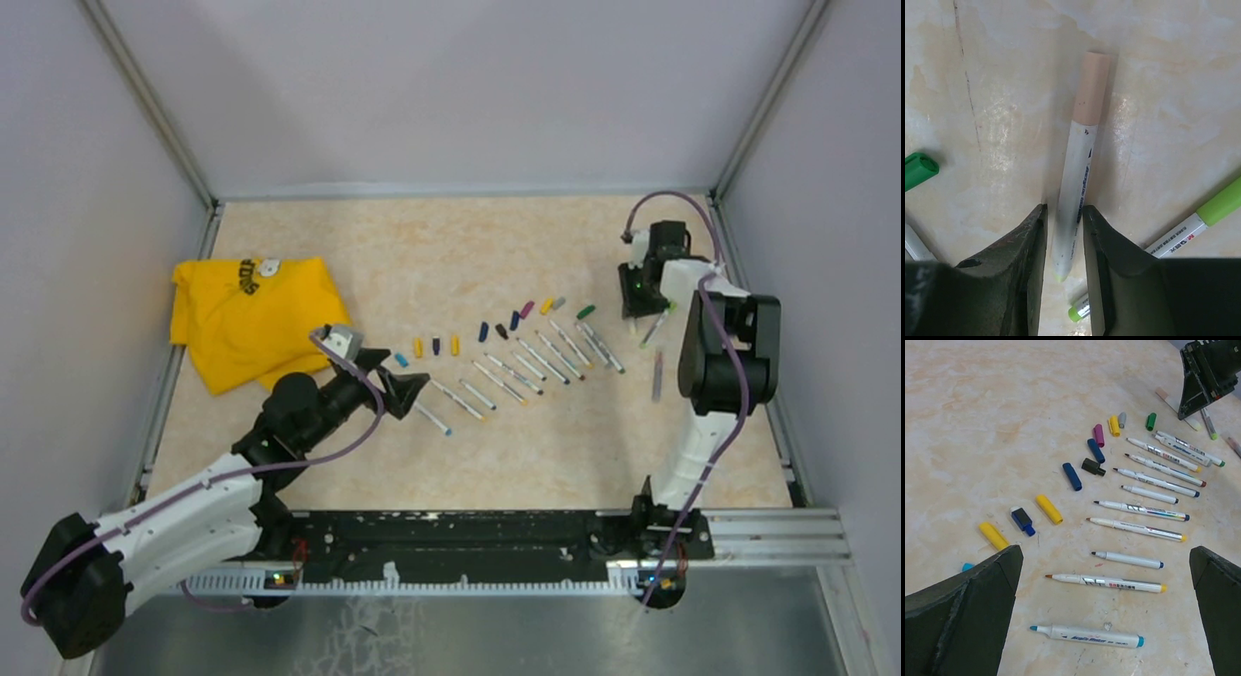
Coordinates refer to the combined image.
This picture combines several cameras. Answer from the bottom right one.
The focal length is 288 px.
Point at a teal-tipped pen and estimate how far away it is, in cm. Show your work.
Position in the image: (1087, 635)
Edge pixels: (1030, 629), (1144, 642)
Span in the image = sqrt((1144 - 1030)**2 + (642 - 629)**2) = 115 px
Real span ~ 11.2 cm
Depth = focal length * real span / span in the image = 288 * 11.2 / 115 = 28.0 cm
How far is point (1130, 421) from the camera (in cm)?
49.9
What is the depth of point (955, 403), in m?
0.41
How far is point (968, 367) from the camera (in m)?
0.46
